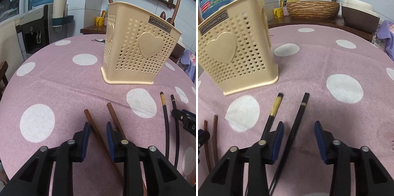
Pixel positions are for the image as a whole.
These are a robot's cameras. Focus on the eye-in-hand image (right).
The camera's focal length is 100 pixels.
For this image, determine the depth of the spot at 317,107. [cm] around 14 centimetres
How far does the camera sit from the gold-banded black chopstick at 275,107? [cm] around 14 centimetres
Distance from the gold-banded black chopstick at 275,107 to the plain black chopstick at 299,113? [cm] around 4 centimetres
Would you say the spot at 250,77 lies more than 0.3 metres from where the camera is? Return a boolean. false
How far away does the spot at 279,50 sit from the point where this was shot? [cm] around 25 centimetres
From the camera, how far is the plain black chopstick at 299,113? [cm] around 14 centimetres
